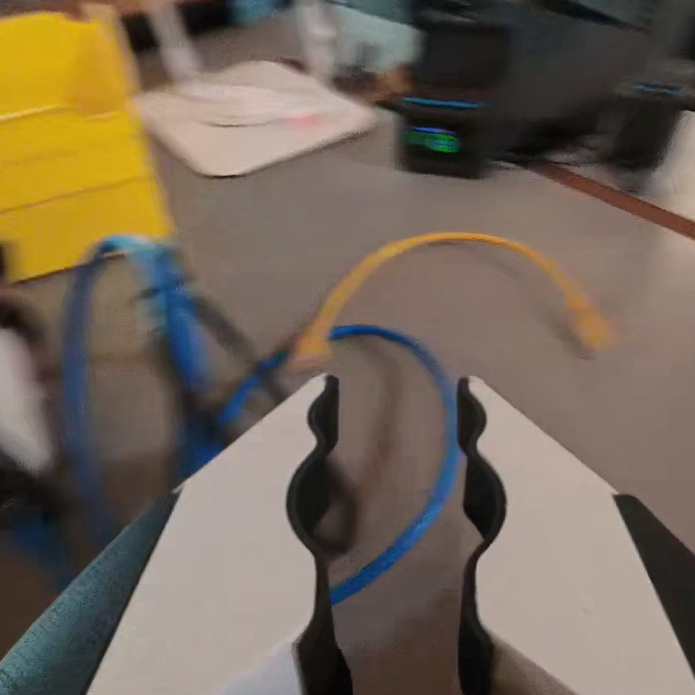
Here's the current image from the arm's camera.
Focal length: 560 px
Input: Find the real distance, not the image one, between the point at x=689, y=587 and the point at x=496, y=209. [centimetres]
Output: 39.0 cm
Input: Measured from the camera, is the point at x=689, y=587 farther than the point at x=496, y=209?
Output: nope
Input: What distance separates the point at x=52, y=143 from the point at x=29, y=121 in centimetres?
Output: 1.5 cm
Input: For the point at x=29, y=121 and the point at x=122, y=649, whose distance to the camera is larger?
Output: the point at x=29, y=121
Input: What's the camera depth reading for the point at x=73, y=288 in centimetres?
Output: 41.1 cm
